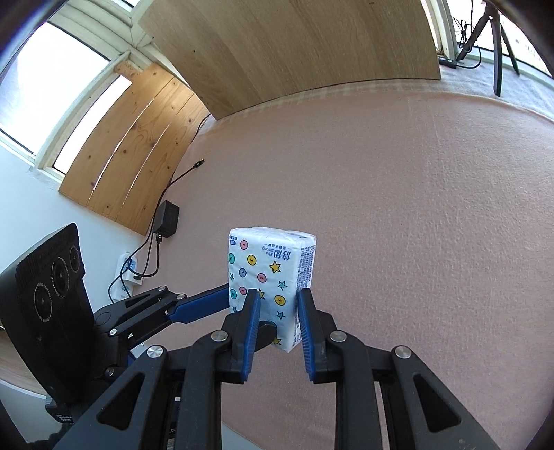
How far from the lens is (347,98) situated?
296 mm

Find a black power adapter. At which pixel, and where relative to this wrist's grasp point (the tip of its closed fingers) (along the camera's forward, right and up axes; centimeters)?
[168, 220], offset (26.9, -22.8, 7.6)

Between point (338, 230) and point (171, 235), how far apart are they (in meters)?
0.341

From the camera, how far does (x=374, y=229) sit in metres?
0.204

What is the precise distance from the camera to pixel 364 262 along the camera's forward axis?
0.651ft

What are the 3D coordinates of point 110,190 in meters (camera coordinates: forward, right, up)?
(0.411, -0.430, 0.126)

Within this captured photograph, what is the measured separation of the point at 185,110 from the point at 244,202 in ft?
1.493

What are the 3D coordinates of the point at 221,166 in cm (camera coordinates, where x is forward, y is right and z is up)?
(40.1, -11.4, 14.7)

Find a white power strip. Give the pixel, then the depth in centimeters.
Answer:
(125,275), 40.3 centimeters

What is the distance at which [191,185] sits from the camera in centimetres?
44.3

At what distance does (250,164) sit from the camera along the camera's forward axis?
352 mm

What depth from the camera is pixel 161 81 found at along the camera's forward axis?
43.6 centimetres

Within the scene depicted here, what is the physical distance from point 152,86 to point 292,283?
0.676 m

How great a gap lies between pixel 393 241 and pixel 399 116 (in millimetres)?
191

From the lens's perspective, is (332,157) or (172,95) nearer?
(332,157)

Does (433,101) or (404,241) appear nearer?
(404,241)

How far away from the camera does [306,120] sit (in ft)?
1.055

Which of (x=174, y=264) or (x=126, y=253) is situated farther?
(x=126, y=253)

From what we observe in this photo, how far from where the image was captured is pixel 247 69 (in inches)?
13.68
